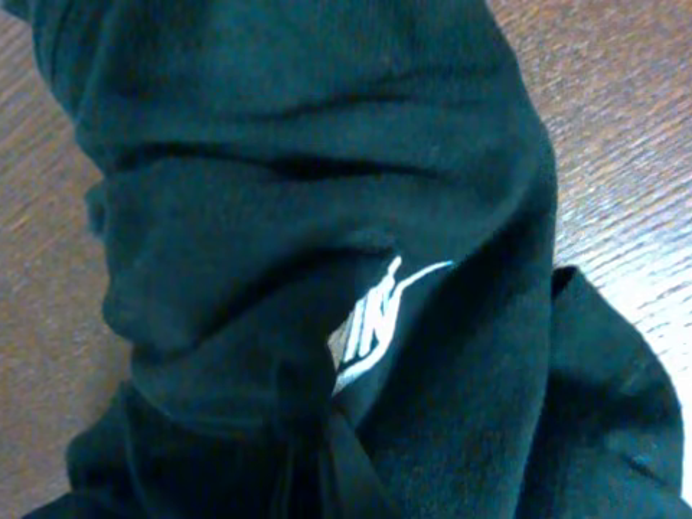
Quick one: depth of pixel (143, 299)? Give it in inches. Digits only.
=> 4.3
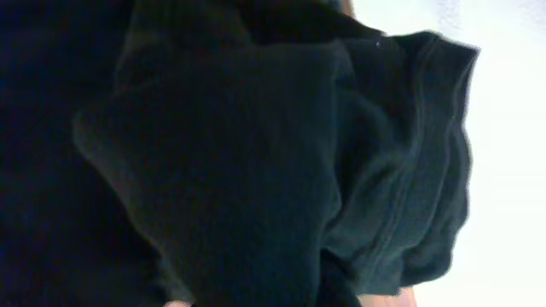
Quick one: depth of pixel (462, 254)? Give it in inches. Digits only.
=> 20.9
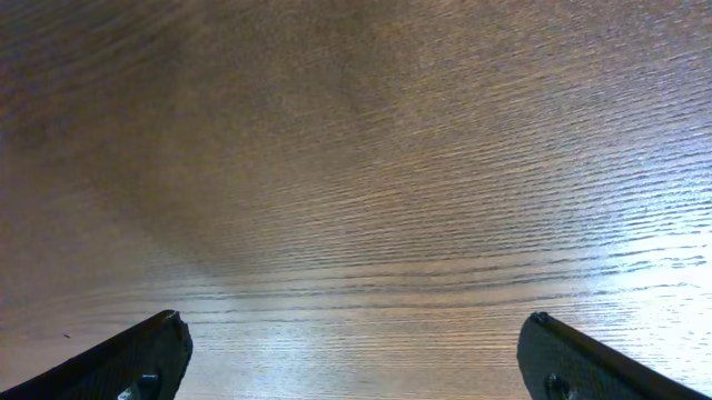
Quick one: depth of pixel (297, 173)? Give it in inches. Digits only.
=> 7.4
